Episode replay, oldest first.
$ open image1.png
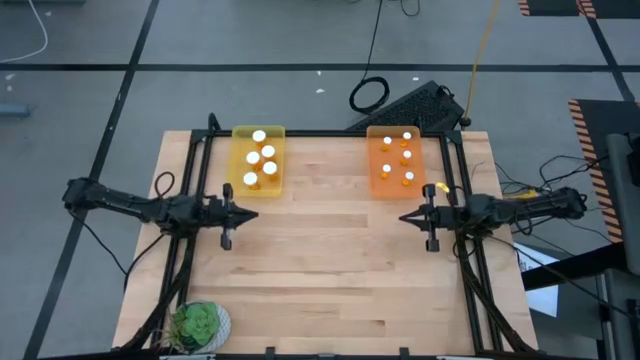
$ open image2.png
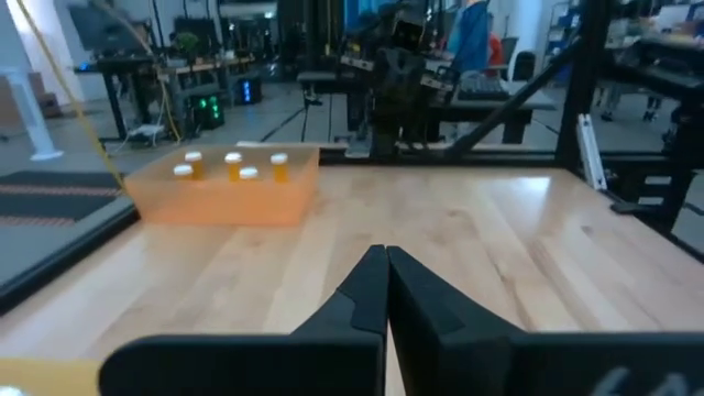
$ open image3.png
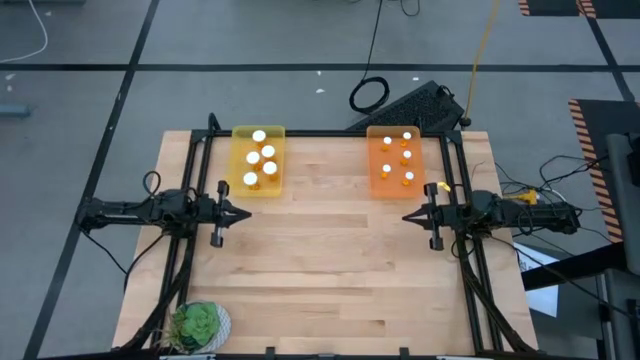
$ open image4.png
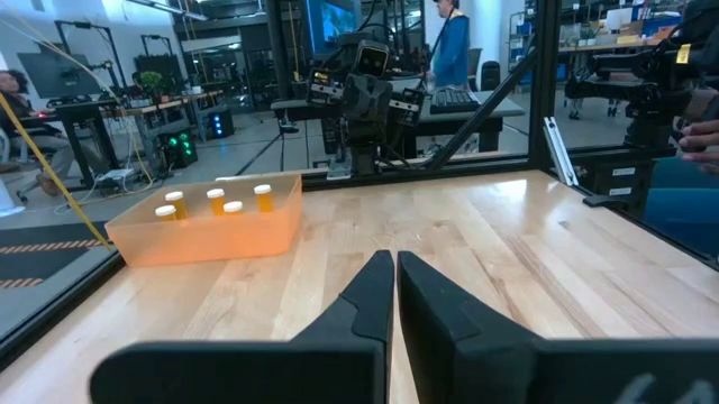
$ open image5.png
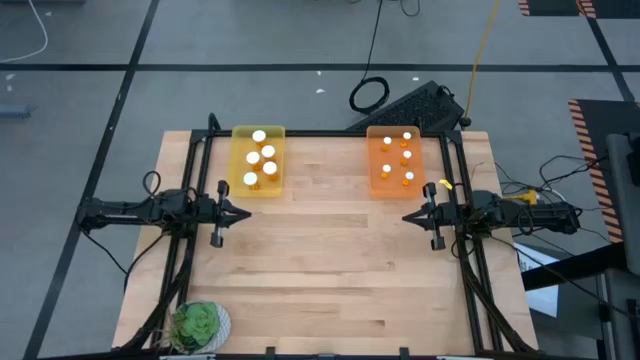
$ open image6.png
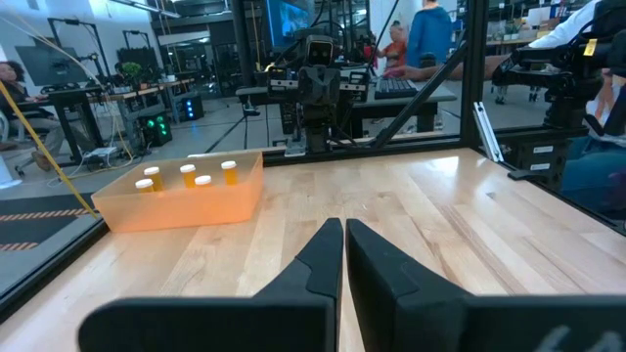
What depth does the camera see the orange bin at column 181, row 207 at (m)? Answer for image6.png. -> 0.49
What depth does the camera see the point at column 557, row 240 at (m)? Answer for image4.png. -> 0.47
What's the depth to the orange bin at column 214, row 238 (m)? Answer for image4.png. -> 0.49
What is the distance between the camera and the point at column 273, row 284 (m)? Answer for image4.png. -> 0.44
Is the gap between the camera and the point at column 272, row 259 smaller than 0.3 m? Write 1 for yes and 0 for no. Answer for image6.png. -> 0
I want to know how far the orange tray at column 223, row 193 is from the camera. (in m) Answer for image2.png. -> 0.48
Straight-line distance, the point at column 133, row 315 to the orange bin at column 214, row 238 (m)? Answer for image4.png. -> 0.13
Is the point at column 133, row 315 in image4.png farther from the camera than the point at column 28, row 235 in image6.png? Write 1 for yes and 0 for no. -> 0
